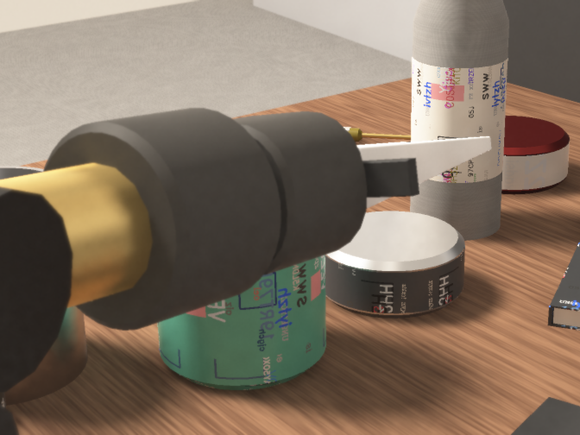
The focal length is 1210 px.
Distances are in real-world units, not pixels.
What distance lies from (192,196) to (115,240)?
0.092 ft

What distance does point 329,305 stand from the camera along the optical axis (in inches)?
27.74

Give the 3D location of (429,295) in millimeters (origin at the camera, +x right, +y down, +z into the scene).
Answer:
(78, 44, 683)

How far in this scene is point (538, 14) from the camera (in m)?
1.09

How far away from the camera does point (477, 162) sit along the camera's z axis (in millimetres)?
772

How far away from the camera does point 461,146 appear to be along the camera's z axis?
1.731 feet

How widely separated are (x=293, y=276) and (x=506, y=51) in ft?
0.82

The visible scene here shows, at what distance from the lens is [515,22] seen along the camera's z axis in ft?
3.65

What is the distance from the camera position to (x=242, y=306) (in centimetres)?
59.2

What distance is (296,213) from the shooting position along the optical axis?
0.41m

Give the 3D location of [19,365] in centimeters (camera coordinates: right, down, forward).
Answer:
(-7.4, 4.1, 33.3)

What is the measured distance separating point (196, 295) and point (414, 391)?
0.25 meters

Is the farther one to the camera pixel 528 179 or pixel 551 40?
pixel 551 40

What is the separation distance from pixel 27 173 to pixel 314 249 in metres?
0.26

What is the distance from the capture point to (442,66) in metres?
0.75

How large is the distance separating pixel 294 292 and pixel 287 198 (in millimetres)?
192

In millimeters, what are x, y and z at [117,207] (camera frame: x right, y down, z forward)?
(-53, -3, 371)

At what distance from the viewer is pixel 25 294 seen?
13.02 inches

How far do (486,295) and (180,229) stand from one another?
37.2 centimetres
